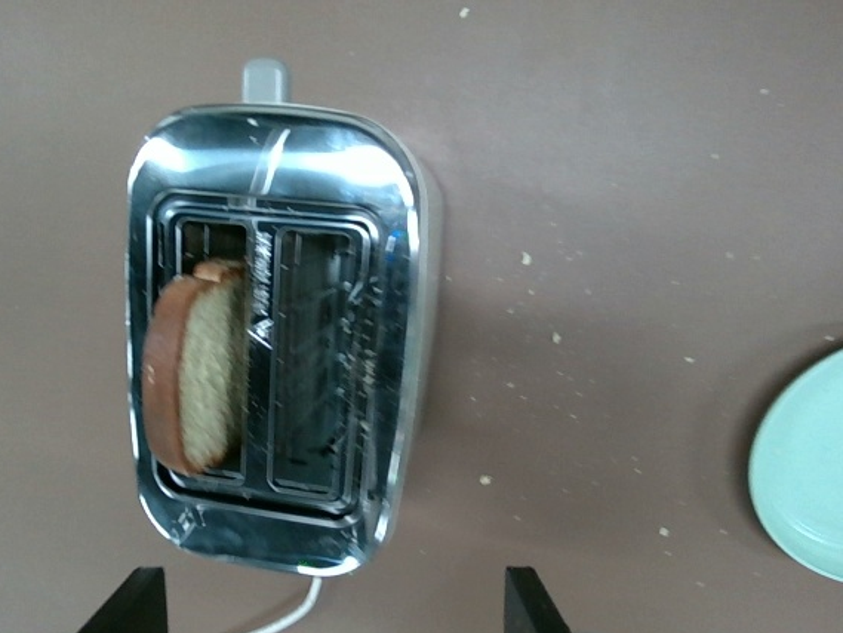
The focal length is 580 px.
### how far forward along the tool axis is the blue plate at (799,443) relative to the finger tips
0.264 metres

### distance left right from fingers to the blue plate at (799,443)?
0.330 metres to the right

